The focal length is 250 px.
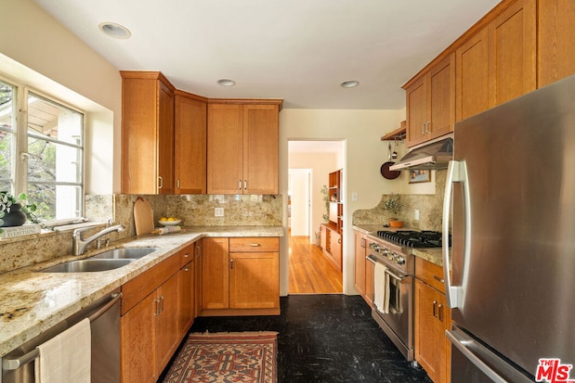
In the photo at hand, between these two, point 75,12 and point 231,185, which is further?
point 231,185

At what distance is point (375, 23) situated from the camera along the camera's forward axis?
1611 millimetres

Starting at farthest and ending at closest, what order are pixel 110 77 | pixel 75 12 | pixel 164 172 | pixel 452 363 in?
pixel 164 172 → pixel 110 77 → pixel 75 12 → pixel 452 363

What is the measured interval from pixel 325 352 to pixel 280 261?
1.25 m

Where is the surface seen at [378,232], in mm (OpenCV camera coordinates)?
(899, 405, 2507)

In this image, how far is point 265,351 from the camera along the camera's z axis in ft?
6.86

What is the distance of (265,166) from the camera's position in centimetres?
293

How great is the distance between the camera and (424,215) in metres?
2.73

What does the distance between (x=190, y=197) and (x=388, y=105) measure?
8.96ft

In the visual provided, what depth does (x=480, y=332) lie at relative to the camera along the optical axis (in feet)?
3.56

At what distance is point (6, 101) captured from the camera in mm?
1497

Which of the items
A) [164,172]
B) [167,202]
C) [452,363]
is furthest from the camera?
[167,202]

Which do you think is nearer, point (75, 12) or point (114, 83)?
point (75, 12)

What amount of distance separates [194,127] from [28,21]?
1484 mm

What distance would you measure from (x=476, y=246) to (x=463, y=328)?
423 mm

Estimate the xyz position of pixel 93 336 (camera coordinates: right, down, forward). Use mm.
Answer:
(-844, 629, 1077)

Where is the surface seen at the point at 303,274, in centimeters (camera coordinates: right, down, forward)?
(26, 136, 415)

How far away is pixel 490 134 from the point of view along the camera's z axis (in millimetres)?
1050

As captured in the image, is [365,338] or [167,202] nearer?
[365,338]

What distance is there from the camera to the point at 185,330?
2.20 meters

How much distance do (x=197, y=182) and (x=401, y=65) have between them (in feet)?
7.55

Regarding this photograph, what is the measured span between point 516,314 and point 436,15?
1635mm

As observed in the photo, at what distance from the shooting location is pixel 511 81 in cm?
138
